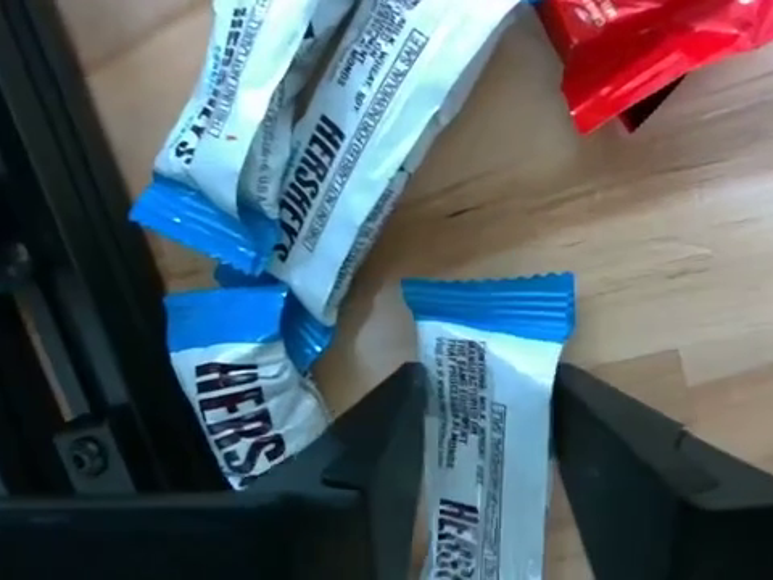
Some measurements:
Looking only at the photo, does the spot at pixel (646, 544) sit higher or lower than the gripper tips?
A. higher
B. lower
B
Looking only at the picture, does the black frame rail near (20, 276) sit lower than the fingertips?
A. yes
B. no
B
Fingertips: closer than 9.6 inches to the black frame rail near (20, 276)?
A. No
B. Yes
B
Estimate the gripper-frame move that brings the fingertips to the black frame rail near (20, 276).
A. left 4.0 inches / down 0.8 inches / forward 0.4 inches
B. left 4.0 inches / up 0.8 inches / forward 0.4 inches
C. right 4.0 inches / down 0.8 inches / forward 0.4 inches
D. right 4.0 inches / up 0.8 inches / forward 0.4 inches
B
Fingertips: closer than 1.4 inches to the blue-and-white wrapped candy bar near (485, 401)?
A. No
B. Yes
B
